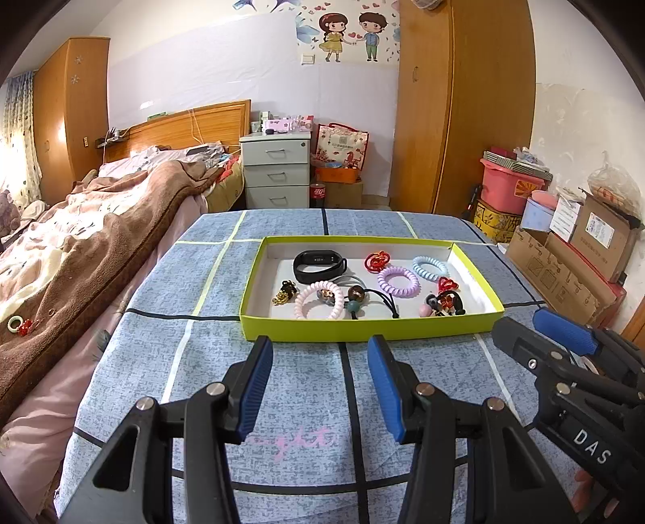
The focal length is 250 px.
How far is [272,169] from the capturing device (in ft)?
4.256

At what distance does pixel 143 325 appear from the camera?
0.221 meters

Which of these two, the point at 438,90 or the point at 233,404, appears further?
the point at 438,90

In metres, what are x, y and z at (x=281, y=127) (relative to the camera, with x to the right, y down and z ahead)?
(-0.246, -0.979, 1.390)

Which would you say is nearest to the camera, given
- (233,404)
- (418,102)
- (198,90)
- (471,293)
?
(233,404)

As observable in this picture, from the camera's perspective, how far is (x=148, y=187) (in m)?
0.794

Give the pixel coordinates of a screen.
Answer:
[319,264]

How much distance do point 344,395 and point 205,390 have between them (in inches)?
5.42

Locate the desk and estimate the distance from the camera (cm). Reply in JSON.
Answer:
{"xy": [133, 363], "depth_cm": 18.3}

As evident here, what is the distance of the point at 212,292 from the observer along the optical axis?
0.279 m

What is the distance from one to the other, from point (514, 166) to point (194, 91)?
208.1 centimetres

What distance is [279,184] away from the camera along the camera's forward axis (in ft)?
4.455

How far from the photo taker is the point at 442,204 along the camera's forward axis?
107.1 cm

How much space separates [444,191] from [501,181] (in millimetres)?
297

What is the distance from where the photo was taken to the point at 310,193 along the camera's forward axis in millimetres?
1544

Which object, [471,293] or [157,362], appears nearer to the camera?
[157,362]

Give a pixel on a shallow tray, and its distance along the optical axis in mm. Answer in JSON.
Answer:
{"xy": [363, 329], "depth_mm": 215}

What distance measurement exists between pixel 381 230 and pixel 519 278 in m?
0.260

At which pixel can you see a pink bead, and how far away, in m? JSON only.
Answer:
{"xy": [426, 310], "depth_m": 0.244}

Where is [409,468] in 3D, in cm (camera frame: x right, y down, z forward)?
(6.5, 13.6, 12.9)

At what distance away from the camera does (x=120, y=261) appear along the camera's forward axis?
0.449 m
